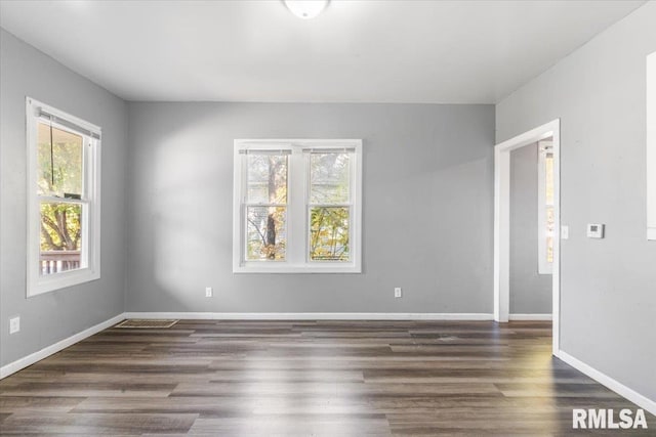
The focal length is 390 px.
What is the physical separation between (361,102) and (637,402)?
12.6 ft

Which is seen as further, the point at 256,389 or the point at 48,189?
the point at 48,189

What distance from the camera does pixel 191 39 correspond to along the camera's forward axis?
315cm

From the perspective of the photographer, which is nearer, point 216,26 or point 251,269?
point 216,26

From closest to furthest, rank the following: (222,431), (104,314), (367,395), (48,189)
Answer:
(222,431), (367,395), (48,189), (104,314)

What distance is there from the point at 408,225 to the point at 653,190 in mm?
2594

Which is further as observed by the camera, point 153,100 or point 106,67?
point 153,100

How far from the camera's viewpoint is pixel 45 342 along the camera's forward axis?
3.48 m

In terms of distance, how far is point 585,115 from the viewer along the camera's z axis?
10.5 ft

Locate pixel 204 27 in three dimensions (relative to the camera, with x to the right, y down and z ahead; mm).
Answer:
(-927, -1439, 2953)

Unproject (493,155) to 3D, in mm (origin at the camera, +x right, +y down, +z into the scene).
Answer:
(2053, -788, 4879)

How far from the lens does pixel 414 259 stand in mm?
4852

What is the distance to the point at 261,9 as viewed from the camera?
2.70 meters

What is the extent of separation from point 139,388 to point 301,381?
3.86ft

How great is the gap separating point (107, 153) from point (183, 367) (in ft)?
8.65

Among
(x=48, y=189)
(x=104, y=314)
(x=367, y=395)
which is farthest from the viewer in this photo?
(x=104, y=314)

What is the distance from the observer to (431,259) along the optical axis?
15.9 feet

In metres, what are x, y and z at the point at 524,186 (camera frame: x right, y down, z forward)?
(2.45, -0.40, 4.91)

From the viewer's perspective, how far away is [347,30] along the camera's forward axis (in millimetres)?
2971

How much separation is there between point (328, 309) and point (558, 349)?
2.44 meters

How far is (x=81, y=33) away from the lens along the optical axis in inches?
121

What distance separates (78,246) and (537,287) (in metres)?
5.30

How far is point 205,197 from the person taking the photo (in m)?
4.84
